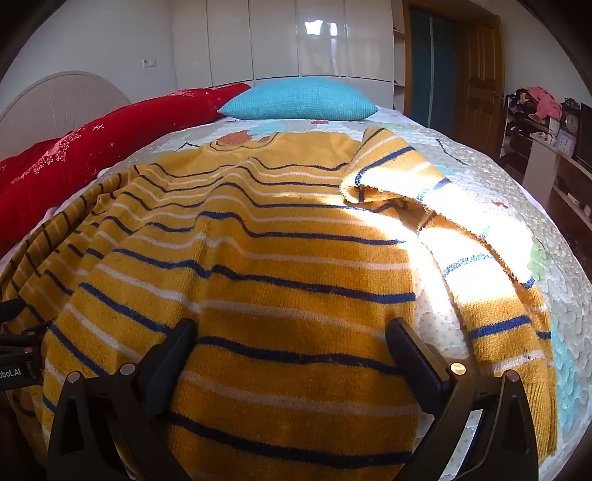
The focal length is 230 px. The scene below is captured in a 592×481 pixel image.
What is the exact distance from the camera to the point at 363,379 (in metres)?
0.09

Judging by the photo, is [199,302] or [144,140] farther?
[144,140]

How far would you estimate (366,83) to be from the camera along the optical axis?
4.957 feet

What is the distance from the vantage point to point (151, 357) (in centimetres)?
6.9

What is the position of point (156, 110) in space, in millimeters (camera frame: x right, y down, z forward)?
(-445, -472, 535)

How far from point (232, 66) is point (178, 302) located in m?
2.30

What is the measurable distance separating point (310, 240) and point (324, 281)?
33mm

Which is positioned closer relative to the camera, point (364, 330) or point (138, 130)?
point (364, 330)

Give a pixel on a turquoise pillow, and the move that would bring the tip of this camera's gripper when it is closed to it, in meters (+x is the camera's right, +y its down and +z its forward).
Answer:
(300, 100), offset (0.020, -0.443, 0.370)

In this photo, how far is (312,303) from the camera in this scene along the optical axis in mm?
111

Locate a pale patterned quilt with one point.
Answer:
[518,192]

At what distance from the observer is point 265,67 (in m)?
1.50

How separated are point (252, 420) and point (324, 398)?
32 millimetres

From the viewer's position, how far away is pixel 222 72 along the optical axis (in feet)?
5.09

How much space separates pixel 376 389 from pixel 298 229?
10.7 centimetres

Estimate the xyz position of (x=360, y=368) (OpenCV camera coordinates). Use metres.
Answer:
(0.030, 0.050, 0.089)

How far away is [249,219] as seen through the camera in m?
0.16

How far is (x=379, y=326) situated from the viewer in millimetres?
103
